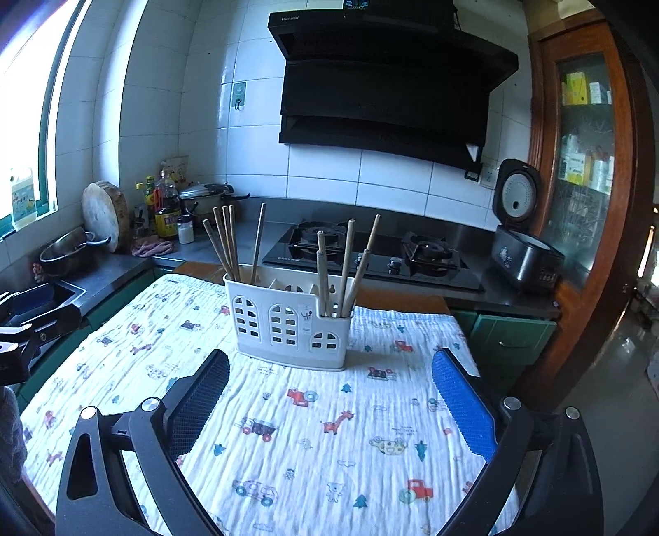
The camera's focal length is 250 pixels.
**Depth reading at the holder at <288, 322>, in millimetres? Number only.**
364

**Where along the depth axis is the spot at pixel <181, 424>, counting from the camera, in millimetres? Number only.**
63

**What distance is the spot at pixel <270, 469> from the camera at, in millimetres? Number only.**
236

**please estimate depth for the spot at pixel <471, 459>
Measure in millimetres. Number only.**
243

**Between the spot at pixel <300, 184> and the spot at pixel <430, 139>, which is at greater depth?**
spot at pixel <300, 184>

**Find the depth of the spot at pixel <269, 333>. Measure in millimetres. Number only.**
379

